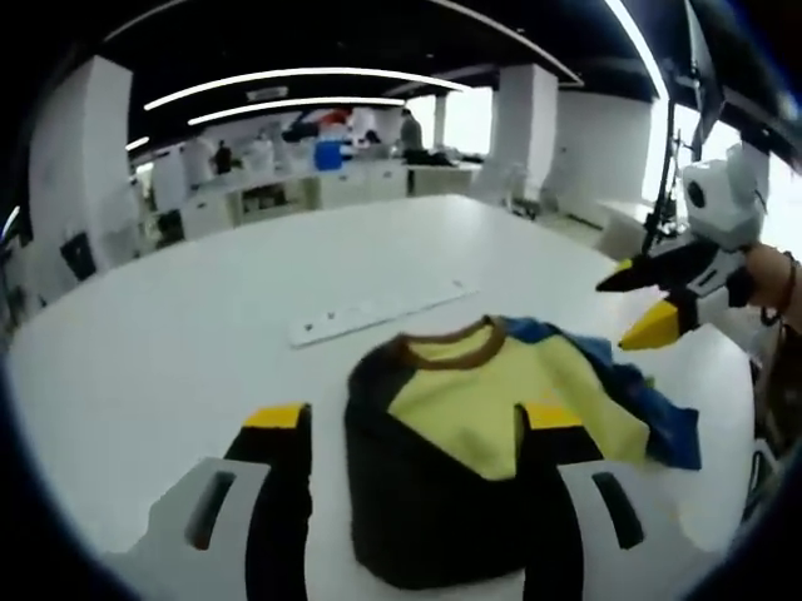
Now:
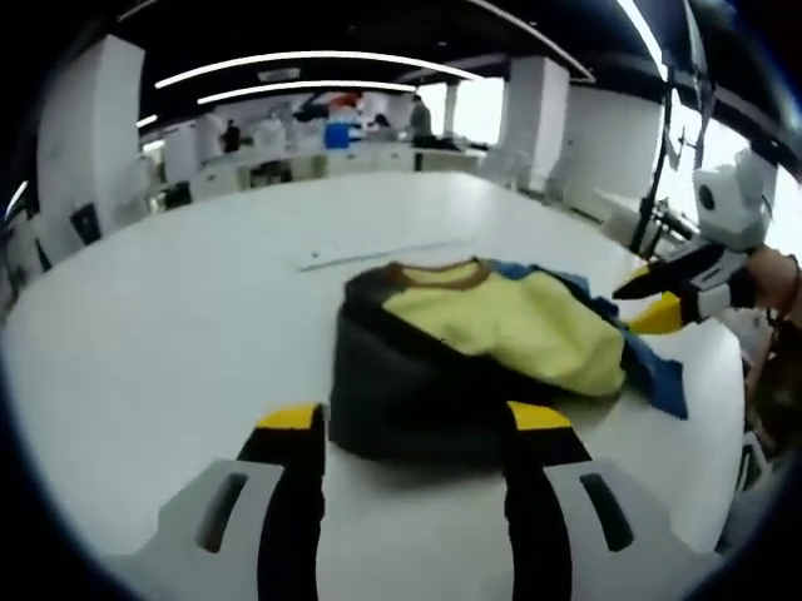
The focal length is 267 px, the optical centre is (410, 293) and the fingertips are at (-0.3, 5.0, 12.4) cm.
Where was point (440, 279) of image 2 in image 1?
[451, 354]
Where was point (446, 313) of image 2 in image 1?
[461, 408]
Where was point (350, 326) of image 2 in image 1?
[357, 440]
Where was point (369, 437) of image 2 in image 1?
[393, 572]
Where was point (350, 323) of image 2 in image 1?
[357, 436]
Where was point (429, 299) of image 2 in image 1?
[440, 387]
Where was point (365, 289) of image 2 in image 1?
[370, 384]
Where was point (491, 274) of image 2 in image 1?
[507, 339]
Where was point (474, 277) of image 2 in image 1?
[488, 346]
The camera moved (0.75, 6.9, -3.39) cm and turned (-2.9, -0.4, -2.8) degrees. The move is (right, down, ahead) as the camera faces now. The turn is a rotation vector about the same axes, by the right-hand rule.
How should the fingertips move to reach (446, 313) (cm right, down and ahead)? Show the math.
Same point in image 1: (461, 408)
Lens distortion: too large to triangulate
Depth ≈ 25.9 cm
Right of the camera = (x - centre x) · depth / focal length = (446 - 410) · 25.9 / 267 = 3.5 cm
Down from the camera = (y - centre y) · depth / focal length = (313 - 293) · 25.9 / 267 = 1.9 cm
Offset = (right, down, depth) - fingertips = (3.5, 1.9, 25.9) - (-0.3, 5.0, 12.4) = (3.8, -3.1, 13.5) cm
Between the fingers? no
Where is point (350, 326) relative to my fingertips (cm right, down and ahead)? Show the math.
Same point in image 1: (357, 440)
Lens distortion: too large to triangulate
Depth ≈ 20.1 cm
Right of the camera = (x - centre x) · depth / focal length = (350 - 410) · 20.1 / 267 = -4.5 cm
Down from the camera = (y - centre y) · depth / focal length = (326 - 293) · 20.1 / 267 = 2.5 cm
Offset = (right, down, depth) - fingertips = (-4.5, 2.5, 20.1) - (-0.3, 5.0, 12.4) = (-4.2, -2.5, 7.7) cm
Between the fingers? no
